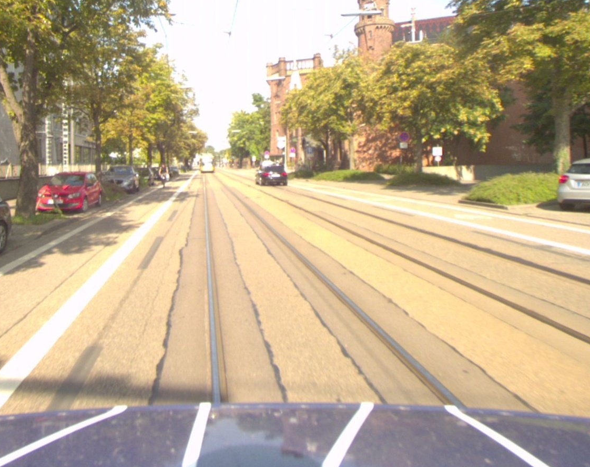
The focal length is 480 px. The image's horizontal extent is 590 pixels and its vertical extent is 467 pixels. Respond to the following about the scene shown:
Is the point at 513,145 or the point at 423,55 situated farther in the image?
the point at 513,145

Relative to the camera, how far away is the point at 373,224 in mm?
12936

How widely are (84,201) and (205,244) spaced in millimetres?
7912

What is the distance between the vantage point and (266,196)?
22.8 metres

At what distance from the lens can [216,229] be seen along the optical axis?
1137cm

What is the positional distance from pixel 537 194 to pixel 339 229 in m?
7.80

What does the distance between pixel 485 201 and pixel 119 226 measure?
1124cm

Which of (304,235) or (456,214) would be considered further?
(456,214)

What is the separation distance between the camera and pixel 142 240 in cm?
1028

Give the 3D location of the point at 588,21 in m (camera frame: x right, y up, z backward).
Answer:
(8.75, 6.56, -15.86)

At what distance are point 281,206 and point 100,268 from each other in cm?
1050

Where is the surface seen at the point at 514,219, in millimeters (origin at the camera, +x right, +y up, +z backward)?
(5729, 497, -14485)

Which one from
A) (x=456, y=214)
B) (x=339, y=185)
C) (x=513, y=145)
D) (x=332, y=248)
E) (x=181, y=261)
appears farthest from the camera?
(x=513, y=145)

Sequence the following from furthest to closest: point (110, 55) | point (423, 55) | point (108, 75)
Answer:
point (423, 55)
point (108, 75)
point (110, 55)

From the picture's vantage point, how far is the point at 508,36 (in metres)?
18.7

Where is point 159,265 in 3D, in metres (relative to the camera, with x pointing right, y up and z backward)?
(-2.31, -0.54, -7.78)

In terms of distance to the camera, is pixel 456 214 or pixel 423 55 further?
pixel 423 55

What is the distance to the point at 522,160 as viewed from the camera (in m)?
48.3

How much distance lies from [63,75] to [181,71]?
31769 millimetres

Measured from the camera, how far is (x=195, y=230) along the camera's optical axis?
37.4 feet

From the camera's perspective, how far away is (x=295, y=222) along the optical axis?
13.3 meters

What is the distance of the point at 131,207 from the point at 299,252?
38.7 ft

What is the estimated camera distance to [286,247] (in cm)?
961
